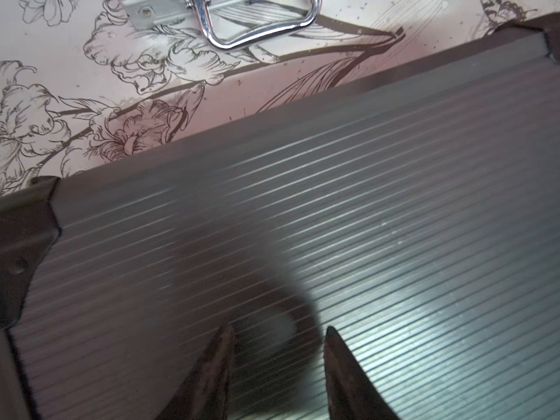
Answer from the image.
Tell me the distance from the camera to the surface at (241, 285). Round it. around 0.10 m
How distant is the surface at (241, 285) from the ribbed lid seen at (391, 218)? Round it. around 0.07 m
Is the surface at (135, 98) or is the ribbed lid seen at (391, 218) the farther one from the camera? the surface at (135, 98)
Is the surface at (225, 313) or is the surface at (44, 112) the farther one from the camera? the surface at (44, 112)
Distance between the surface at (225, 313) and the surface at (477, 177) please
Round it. around 0.13 m
